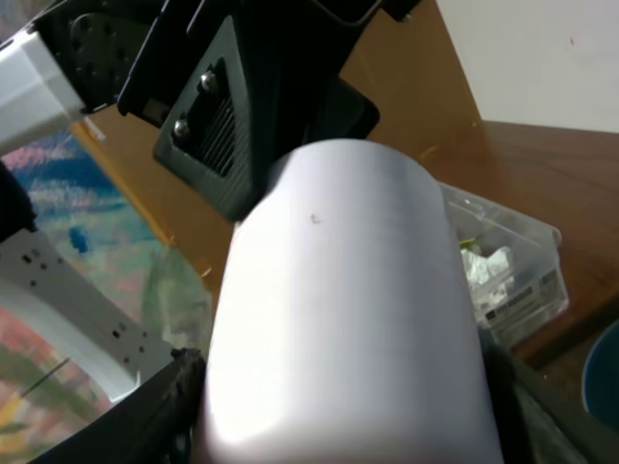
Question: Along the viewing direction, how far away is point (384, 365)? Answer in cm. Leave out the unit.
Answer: 6.9

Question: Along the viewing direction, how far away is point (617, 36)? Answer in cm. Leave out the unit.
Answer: 57.7

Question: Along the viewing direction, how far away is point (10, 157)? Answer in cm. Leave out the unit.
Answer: 87.3

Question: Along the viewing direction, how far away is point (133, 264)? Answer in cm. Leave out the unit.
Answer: 100.0

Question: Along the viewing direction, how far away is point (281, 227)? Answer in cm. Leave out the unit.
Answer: 9.7

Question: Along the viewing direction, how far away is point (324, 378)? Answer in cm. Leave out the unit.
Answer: 6.7

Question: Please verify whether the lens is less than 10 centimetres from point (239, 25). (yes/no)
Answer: no

